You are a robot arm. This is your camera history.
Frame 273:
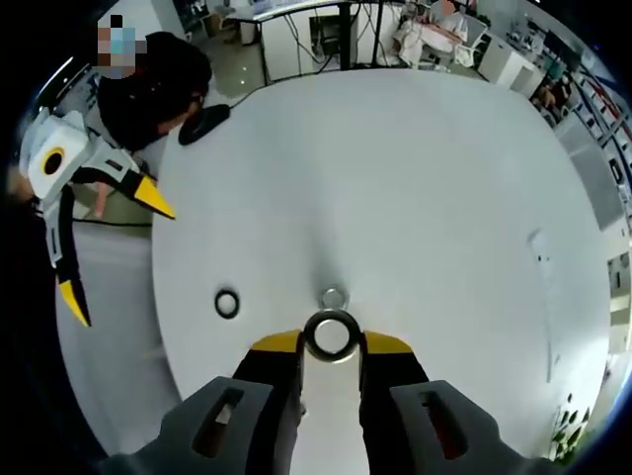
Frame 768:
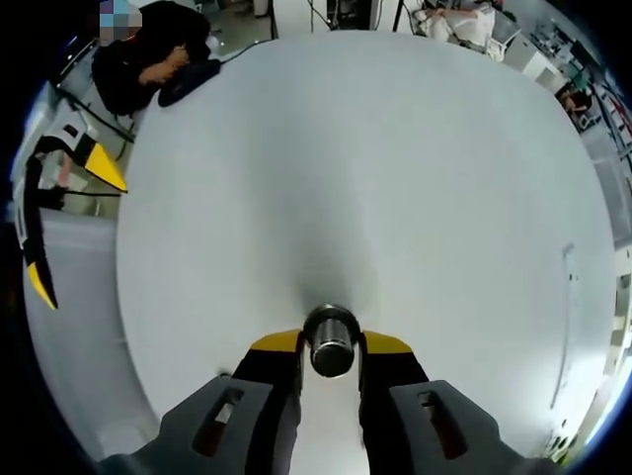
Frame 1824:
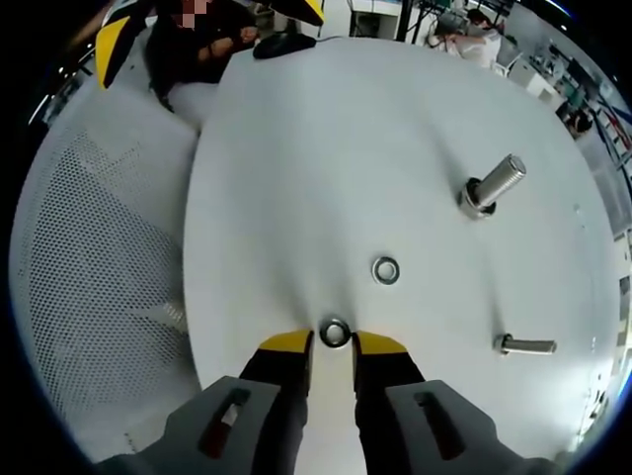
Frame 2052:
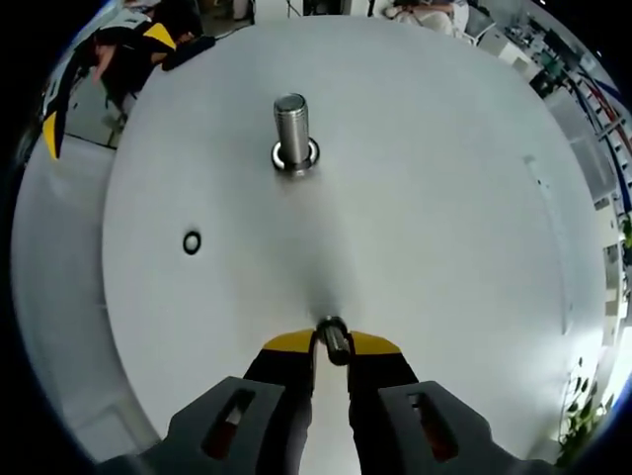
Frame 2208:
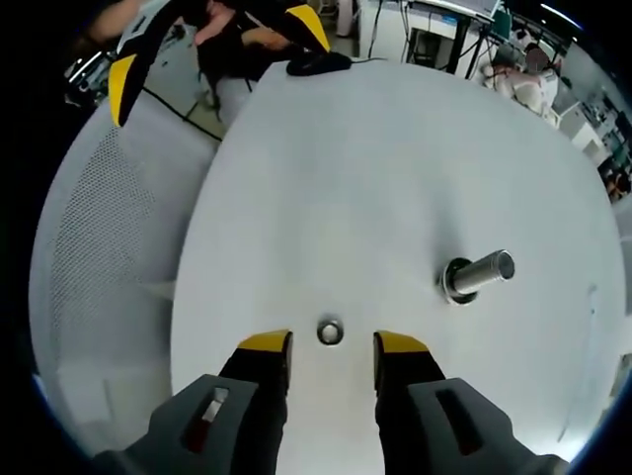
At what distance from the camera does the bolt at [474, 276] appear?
4.1 inches
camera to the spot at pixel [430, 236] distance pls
6.3 inches
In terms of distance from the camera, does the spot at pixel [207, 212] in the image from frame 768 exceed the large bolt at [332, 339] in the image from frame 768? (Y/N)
Y
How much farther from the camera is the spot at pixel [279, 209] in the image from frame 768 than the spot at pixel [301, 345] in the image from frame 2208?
0.8 inches
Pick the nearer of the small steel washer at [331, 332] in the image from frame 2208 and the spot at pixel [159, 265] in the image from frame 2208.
the small steel washer at [331, 332] in the image from frame 2208
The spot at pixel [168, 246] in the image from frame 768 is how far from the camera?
6.3 inches
